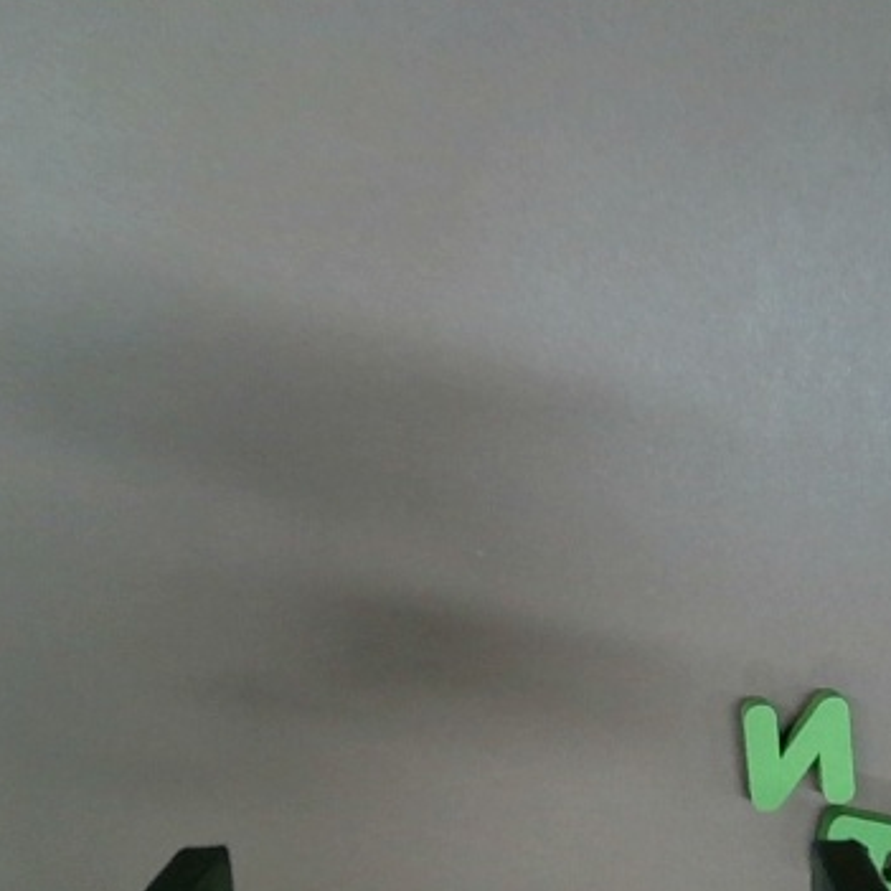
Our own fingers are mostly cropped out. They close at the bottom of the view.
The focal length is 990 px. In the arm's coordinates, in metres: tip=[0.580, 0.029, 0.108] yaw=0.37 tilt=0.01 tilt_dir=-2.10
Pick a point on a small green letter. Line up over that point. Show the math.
Small green letter: at (823, 737)
Going straight down, the gripper lands at: (551, 661)
Gap right in the image ≈ 0.076 m
Gap up in the image ≈ -0.020 m
Image right, in the arm's axes = (cos(yaw), sin(yaw)) = (cos(0.37), sin(0.37)) = (0.932, 0.362)
Image up, in the arm's axes = (-sin(yaw), cos(yaw)) = (-0.362, 0.932)
Move = gap right · image right + gap up · image up = 0.076 · (0.932, 0.362) + (-0.020) · (-0.362, 0.932) = (0.078, 0.009) m
Target = tip + move = (0.580, 0.029) + (0.078, 0.009) = (0.658, 0.038) m
Length of the move = √(0.078² + 0.009²) = 0.079 m
Lined up before moving (within 0.02 m)? 0.079 ≥ 0.02, so no
